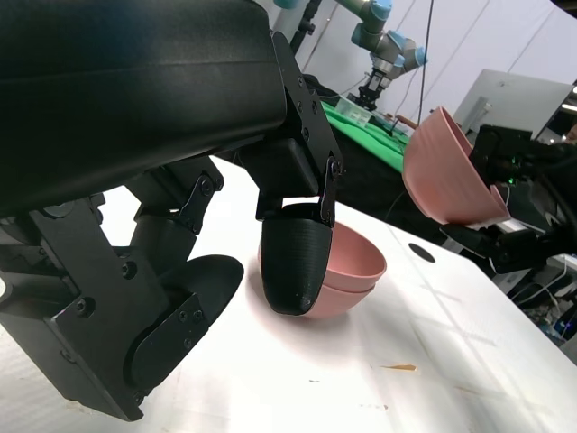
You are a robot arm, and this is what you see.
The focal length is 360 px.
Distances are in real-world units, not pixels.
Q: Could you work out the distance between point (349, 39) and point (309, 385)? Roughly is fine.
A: approx. 203 cm
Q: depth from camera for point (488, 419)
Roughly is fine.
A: approx. 33 cm
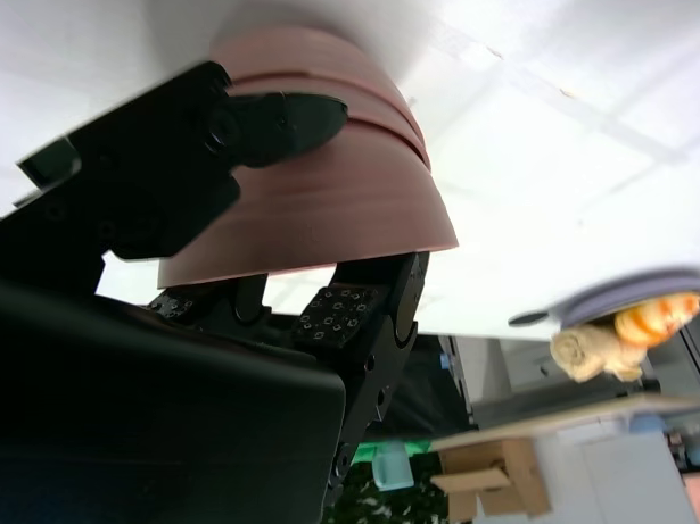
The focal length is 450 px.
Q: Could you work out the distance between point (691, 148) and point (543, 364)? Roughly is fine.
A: approx. 157 cm
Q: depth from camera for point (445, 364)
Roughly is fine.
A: approx. 101 cm
